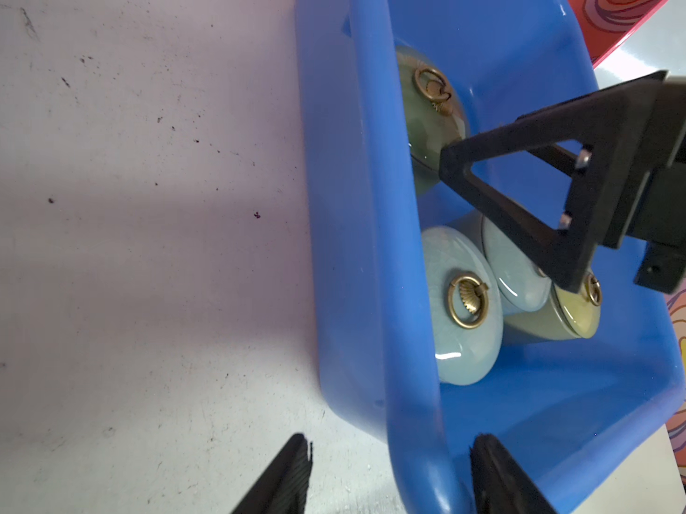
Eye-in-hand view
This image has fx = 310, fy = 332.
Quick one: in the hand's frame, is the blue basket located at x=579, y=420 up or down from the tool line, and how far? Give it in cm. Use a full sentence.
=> For the arm to point straight at the blue basket located at x=579, y=420, its up/down shift in the gripper's frame is 6.0 centimeters down.
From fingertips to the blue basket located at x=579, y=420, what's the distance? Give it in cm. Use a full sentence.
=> The separation between the fingertips and the blue basket located at x=579, y=420 measures 13.7 centimeters.
